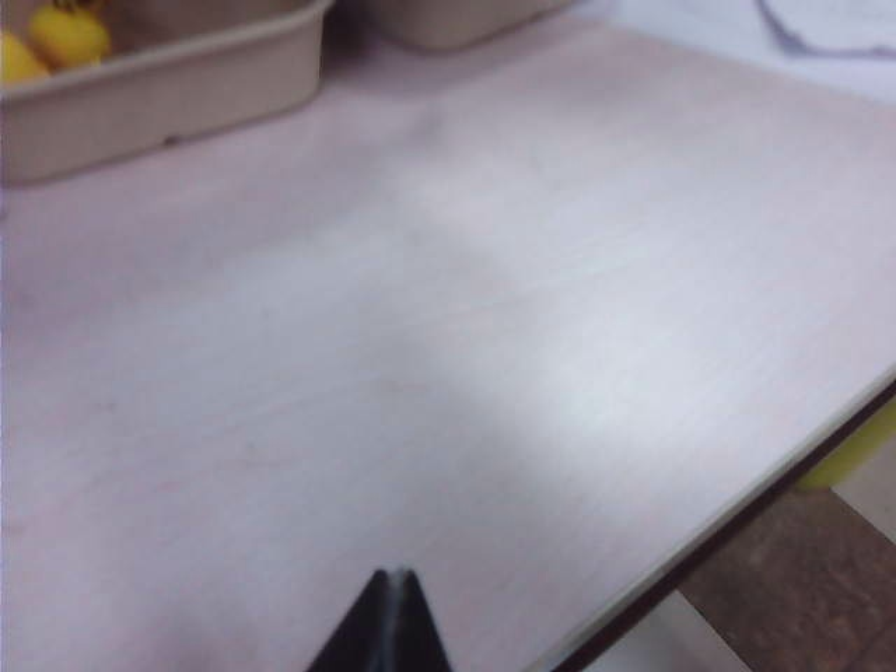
Question: Where is the yellow duck at (66, 31) vertically relative to where my hand is pointing, in the wrist camera image? Use a full sentence.
Answer: The gripper's vertical error to the yellow duck at (66, 31), expressed in its own frame, is 6.3cm up.

Question: To center the gripper on the yellow duck at (66, 31), go left or right? Use a full sentence.
Answer: Measured against the claw, the yellow duck at (66, 31) lies left.

Question: How far does the hand need to go straight ahead to be even with the yellow duck at (66, 31)? Use a full sentence.
Answer: The gripper's remaining advance to be level with the yellow duck at (66, 31) is 23.1cm.

